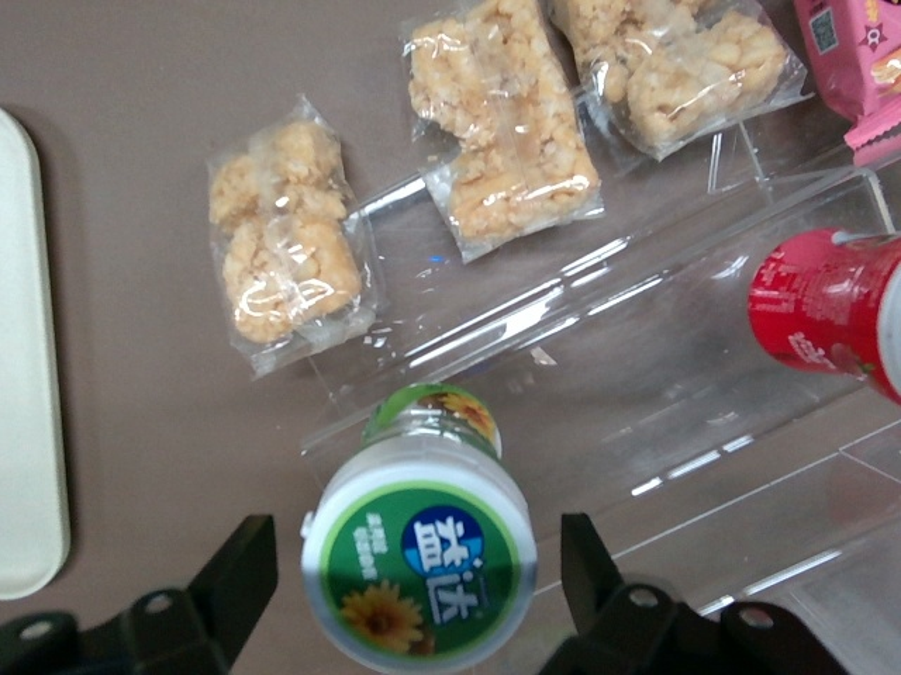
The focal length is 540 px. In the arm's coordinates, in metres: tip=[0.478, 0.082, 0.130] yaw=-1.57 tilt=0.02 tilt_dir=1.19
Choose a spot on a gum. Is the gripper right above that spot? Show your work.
Gum: pixel (417, 558)
Where the gripper would land: (422, 524)
Offset right in the image ≈ 0.002 m
Offset up in the image ≈ 0.007 m (measured in the arm's xy plane; from this camera angle, the point appears below the landing spot)
Image right, in the arm's axes = (cos(yaw), sin(yaw)) = (cos(-1.57), sin(-1.57)) = (0.001, -1.000)
Image up, in the arm's axes = (-sin(yaw), cos(yaw)) = (1.000, 0.001)
Move = offset right × image right + offset up × image up = 0.002 × (0.001, -1.000) + 0.007 × (1.000, 0.001) = (0.007, -0.002) m
New position = tip + move = (0.478, 0.082) + (0.007, -0.002) = (0.485, 0.080) m
Length of the move = √(0.007² + (-0.002)²) = 0.007 m
Lined up (within 0.02 m)? 0.007 < 0.02, so yes
